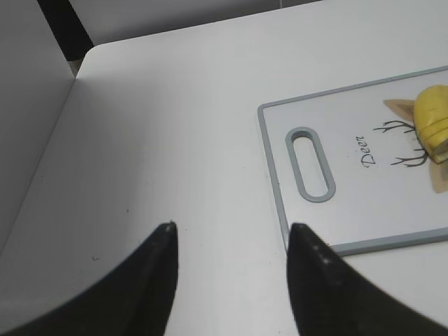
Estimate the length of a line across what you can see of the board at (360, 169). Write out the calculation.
Physical span ≈ 16.8 cm
Edges: (272, 187), (426, 156)
Span in pixels = √((426 - 272)² + (187 - 156)²) = 157 px
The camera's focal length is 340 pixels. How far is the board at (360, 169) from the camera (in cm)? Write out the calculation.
Distance from the camera = focal length · physical span / span in pixels = 340 · 16.8 / 157 = 36.4 cm
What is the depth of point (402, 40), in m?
0.506
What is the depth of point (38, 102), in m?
0.496
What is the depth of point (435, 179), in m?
0.353
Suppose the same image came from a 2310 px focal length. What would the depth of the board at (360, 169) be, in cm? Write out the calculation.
Distance from the camera = focal length · physical span / span in pixels = 2310 · 16.8 / 157 = 247.2 cm
